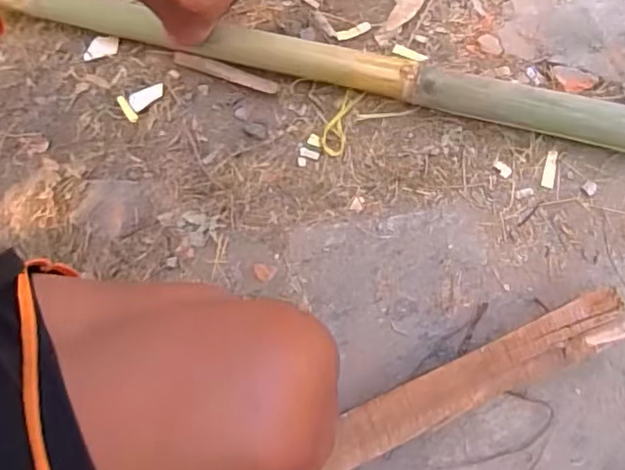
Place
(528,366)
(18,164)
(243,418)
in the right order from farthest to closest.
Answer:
(18,164)
(528,366)
(243,418)

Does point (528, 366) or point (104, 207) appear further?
point (104, 207)

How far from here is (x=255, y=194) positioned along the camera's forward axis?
31.69 inches

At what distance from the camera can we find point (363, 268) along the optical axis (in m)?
0.744

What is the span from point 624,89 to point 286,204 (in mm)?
511

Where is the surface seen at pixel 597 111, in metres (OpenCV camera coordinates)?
(0.368, -0.158, 0.692)

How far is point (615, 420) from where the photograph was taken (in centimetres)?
63.4

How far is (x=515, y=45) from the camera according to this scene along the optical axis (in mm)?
826

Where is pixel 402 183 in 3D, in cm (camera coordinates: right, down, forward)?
(12.5, -7.2, 77.8)

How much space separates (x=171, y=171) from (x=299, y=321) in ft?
1.674

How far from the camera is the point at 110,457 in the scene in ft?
1.157

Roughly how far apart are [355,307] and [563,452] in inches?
11.25

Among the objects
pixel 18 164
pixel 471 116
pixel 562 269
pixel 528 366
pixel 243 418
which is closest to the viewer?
pixel 243 418

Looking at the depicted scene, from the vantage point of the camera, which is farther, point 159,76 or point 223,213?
point 159,76

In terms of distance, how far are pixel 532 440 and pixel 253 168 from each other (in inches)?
19.44

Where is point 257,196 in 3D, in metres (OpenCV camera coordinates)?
(-0.073, -0.055, 0.803)

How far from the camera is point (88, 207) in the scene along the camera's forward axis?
33.49 inches

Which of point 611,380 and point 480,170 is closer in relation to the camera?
point 611,380

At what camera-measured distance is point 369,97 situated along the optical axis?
0.833 m

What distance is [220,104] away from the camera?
0.887 meters

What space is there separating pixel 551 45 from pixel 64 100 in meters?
0.769

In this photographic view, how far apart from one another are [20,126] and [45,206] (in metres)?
0.178

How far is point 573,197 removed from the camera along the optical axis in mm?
728
